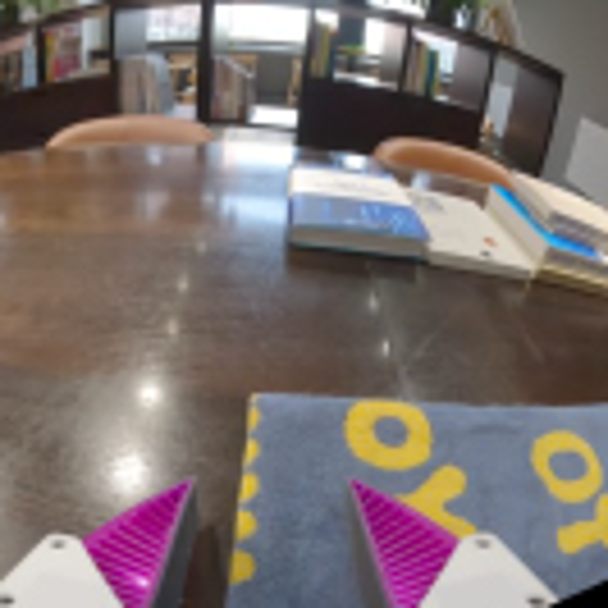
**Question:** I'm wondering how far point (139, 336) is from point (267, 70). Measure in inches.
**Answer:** roughly 200.5 in

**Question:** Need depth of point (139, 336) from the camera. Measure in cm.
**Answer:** roughly 28.6 cm

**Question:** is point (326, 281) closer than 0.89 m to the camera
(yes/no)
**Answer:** yes

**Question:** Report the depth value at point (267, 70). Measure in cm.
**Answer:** roughly 441.4 cm

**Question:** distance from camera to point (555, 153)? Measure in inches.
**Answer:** roughly 128.6 in

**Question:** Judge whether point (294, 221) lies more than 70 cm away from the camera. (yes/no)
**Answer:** no

